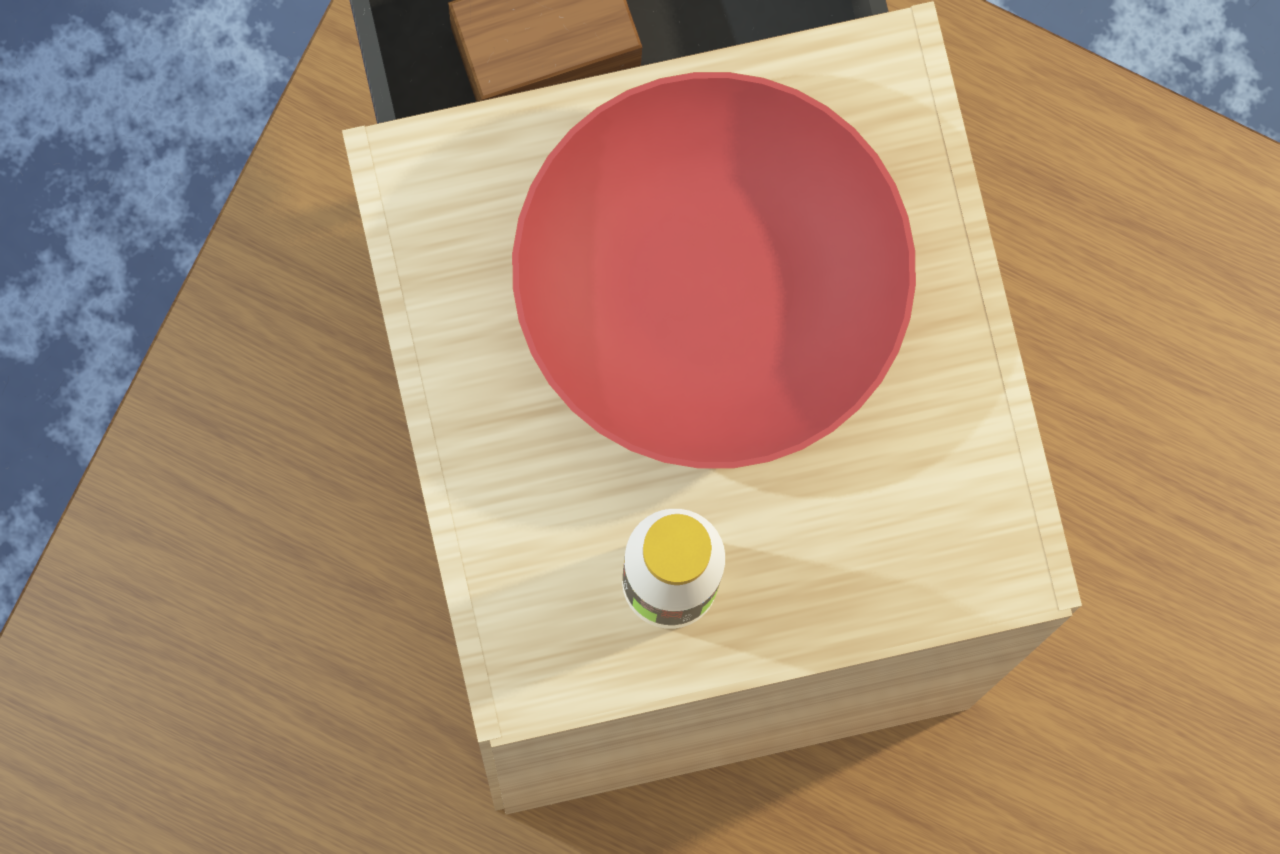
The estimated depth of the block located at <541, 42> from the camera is 2.04 m.
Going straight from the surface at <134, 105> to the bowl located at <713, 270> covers 1.23 m.
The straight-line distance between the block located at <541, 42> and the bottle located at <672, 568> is 0.33 m.
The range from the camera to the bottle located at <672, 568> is 1.83 m.
